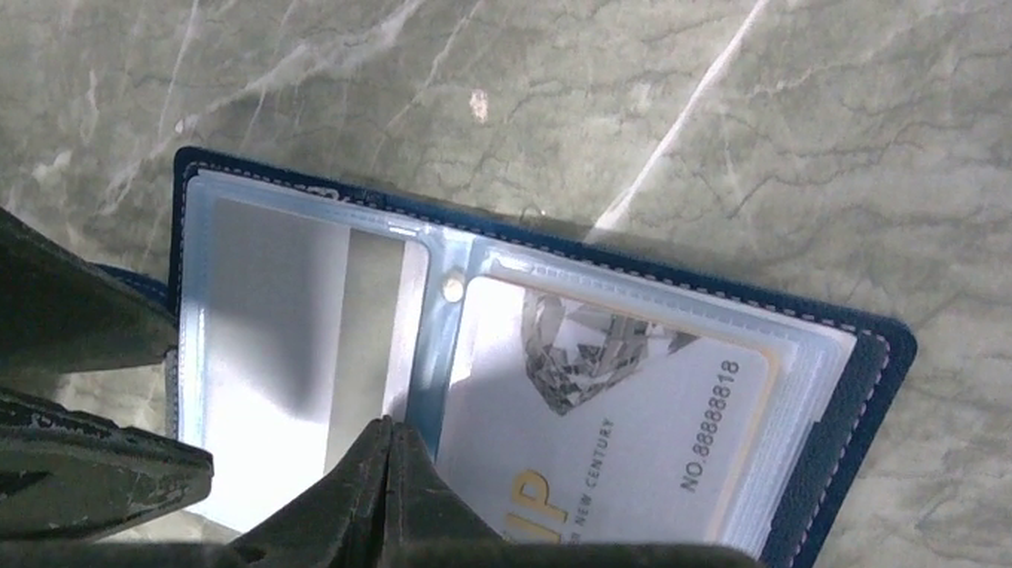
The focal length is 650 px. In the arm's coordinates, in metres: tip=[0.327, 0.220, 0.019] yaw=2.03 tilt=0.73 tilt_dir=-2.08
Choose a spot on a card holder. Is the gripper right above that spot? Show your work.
Card holder: pixel (643, 400)
Where the gripper would land: (407, 423)
Gap right in the picture ≈ 0.053 m
Gap up in the picture ≈ 0.017 m
Picture right, in the arm's axes = (cos(yaw), sin(yaw)) = (cos(2.03), sin(2.03)) = (-0.443, 0.896)
Picture up, in the arm's axes = (-sin(yaw), cos(yaw)) = (-0.896, -0.443)
Move = gap right × picture right + gap up × picture up = 0.053 × (-0.443, 0.896) + 0.017 × (-0.896, -0.443) = (-0.039, 0.040) m
New position = tip + move = (0.327, 0.220) + (-0.039, 0.040) = (0.288, 0.260) m
Distance to move = √((-0.039)² + 0.040²) = 0.056 m
Lined up (within 0.02 m)? 0.056 ≥ 0.02, so no
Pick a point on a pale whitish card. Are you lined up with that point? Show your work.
Pale whitish card: pixel (596, 446)
Where the gripper would land: (407, 423)
Gap right in the picture ≈ 0.046 m
Gap up in the picture ≈ 0.006 m (measured parallel to the ground, though from here the point appears below the landing spot)
Picture right, in the arm's axes = (cos(yaw), sin(yaw)) = (cos(2.03), sin(2.03)) = (-0.443, 0.896)
Picture up, in the arm's axes = (-sin(yaw), cos(yaw)) = (-0.896, -0.443)
Move = gap right × picture right + gap up × picture up = 0.046 × (-0.443, 0.896) + 0.006 × (-0.896, -0.443) = (-0.026, 0.039) m
New position = tip + move = (0.327, 0.220) + (-0.026, 0.039) = (0.301, 0.259) m
Distance to move = √((-0.026)² + 0.039²) = 0.047 m
Lined up (within 0.02 m)? 0.047 ≥ 0.02, so no
